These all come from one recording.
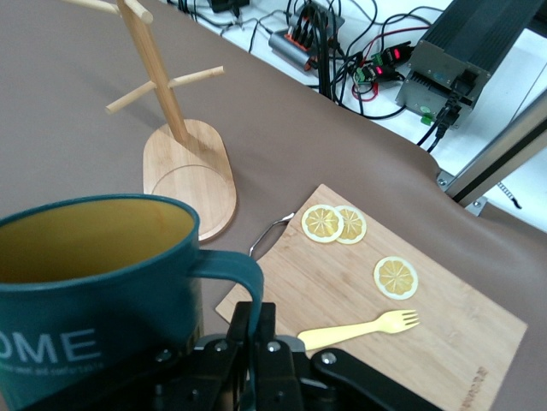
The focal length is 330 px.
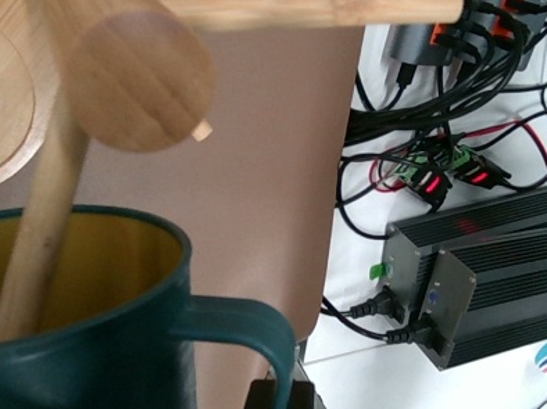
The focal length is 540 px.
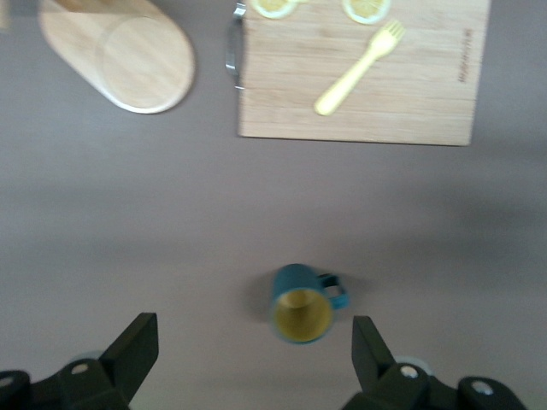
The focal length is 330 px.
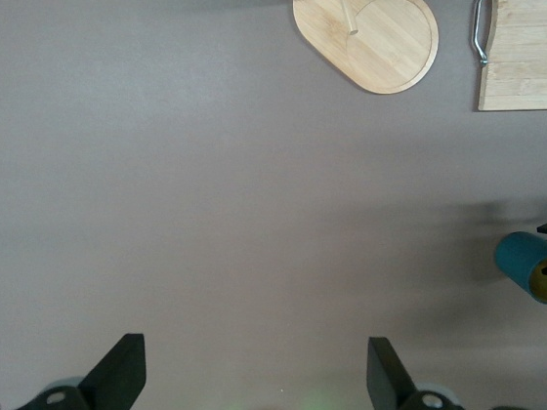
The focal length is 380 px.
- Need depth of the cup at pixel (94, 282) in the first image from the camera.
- 92 mm
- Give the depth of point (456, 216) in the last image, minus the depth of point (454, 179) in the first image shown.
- 121 mm
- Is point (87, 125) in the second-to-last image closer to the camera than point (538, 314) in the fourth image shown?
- yep
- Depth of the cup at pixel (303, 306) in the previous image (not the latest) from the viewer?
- 505 mm
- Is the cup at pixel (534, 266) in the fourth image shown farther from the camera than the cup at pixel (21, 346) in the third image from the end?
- yep
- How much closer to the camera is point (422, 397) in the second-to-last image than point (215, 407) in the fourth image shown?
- 607 mm
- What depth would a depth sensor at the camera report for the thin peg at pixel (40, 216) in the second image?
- 122 mm
